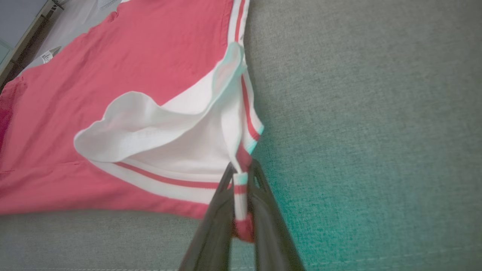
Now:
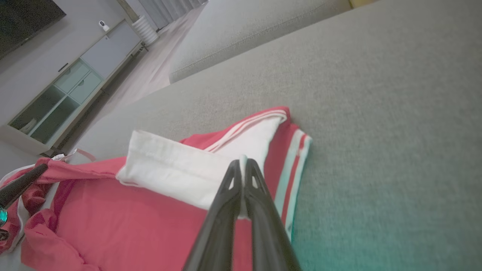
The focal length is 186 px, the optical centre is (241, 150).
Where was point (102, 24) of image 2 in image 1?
out of view
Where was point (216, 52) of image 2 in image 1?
out of view
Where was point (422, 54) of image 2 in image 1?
out of view
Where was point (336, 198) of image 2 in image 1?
[272, 16]
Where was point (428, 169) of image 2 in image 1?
out of view
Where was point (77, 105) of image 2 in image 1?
out of view
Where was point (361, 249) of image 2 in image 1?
[292, 37]
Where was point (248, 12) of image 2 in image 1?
out of view
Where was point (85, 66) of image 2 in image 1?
out of view
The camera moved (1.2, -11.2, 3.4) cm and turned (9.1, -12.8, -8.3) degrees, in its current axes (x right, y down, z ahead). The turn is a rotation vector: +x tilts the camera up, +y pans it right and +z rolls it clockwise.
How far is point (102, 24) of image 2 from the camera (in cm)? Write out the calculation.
Same point in image 1: out of view, so can't triangulate
Depth ≈ 249.7 cm
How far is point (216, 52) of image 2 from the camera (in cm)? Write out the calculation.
Same point in image 1: out of view, so can't triangulate
Depth ≈ 51.7 cm
